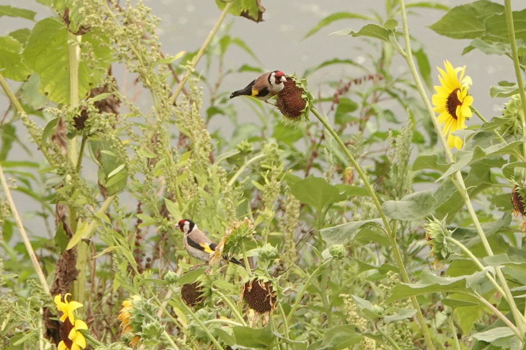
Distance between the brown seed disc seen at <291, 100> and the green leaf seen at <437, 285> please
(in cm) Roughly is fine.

They're about 32cm apart.

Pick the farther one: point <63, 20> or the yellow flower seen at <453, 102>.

Point <63, 20> is the more distant one.

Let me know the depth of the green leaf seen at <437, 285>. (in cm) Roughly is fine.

Maybe 132cm.

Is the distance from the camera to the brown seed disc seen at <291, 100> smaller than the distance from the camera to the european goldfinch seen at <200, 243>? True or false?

True.

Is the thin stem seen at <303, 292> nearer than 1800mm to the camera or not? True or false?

True.

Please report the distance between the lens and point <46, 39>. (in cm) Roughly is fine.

It's 211cm away.

